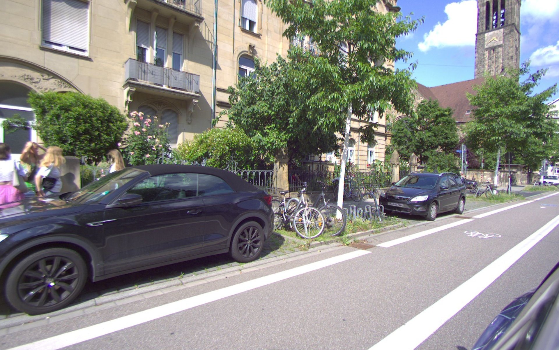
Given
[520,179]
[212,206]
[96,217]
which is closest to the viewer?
[96,217]

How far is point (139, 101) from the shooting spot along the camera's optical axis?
43.1 ft

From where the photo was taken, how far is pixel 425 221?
30.2 ft

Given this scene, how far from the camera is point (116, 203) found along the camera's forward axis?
3.47 metres

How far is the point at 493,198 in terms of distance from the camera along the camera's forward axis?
54.1 feet

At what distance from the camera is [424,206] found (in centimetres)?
918

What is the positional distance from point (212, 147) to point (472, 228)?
811 centimetres

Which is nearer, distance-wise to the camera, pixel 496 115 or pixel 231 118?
pixel 231 118

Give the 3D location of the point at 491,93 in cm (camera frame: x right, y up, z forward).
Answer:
(1363, 475, 1825)

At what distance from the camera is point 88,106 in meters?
8.64

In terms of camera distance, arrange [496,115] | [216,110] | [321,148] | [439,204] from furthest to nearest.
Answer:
[496,115], [216,110], [321,148], [439,204]

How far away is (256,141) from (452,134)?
36172 millimetres

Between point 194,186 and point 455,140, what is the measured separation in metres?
41.5

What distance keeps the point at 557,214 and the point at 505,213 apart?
185 centimetres

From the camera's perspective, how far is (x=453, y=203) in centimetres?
1037

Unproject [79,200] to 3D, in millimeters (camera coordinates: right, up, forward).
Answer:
(-2413, -341, 3554)

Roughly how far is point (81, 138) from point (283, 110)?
21.9ft

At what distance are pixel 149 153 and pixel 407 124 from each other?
43081mm

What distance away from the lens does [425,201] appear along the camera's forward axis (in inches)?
360

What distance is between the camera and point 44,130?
8.55m

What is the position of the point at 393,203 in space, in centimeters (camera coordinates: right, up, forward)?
(393, -102, 965)

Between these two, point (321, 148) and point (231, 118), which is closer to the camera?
point (231, 118)

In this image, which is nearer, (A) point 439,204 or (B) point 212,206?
(B) point 212,206
